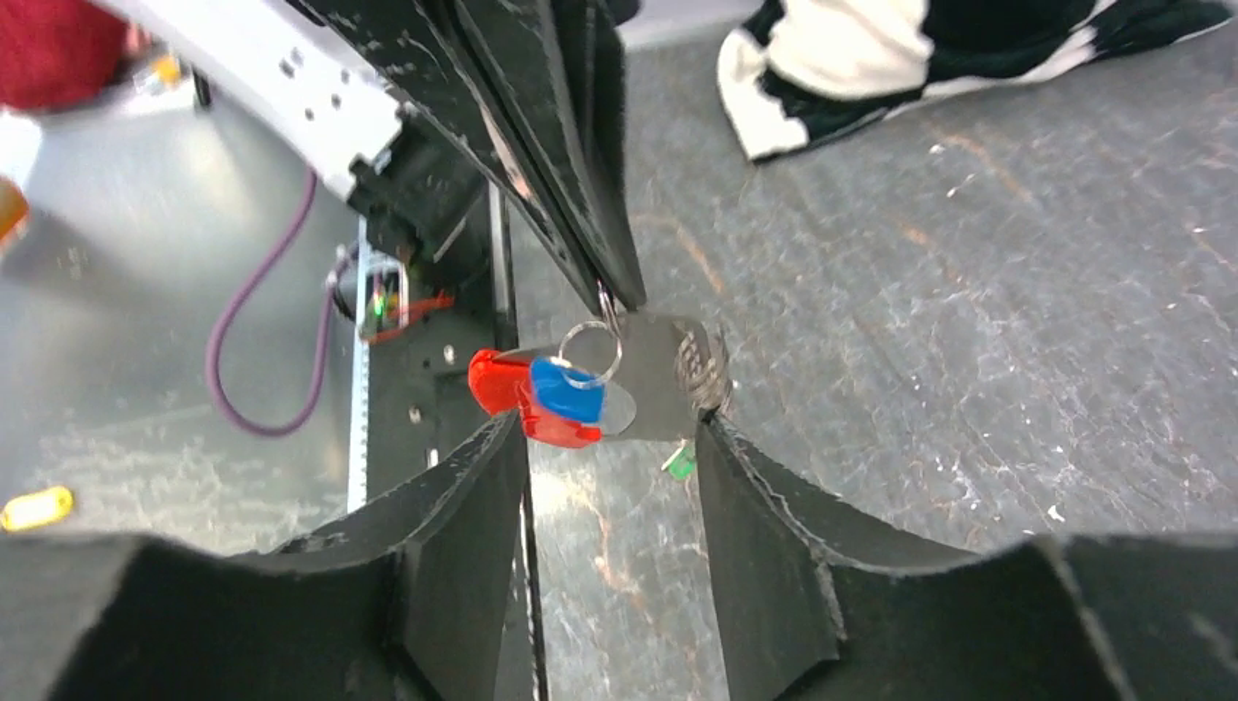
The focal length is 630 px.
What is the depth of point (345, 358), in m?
0.505
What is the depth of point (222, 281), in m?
0.546
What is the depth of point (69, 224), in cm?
58.5
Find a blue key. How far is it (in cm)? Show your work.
Location: (570, 400)
Edge pixels: (530, 375), (602, 407)
Size in pixels = √((602 − 530)² + (407 − 375)²) = 79 px
Real size ≈ 2.2 cm
Depth = focal length × real size / size in pixels = 630 × 2.2 / 79 = 17.5 cm
